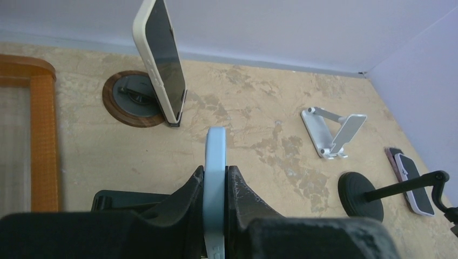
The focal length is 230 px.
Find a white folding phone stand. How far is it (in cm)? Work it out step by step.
Pixel: (328, 144)
Edges: (327, 158), (334, 113)
Size in pixels = √((334 − 327)² + (158 − 113)²) = 46 px
True size ≈ 9.2 cm
Distance from the camera = focal length × true size ÷ size in pixels = 230 × 9.2 ÷ 46 = 46.0 cm
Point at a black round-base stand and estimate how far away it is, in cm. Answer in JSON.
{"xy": [355, 185], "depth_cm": 45.3}
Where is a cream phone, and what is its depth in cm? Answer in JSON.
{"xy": [152, 29], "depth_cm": 21.8}
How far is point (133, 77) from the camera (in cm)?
32.2
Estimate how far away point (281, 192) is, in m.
0.375
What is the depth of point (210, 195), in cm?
10.2
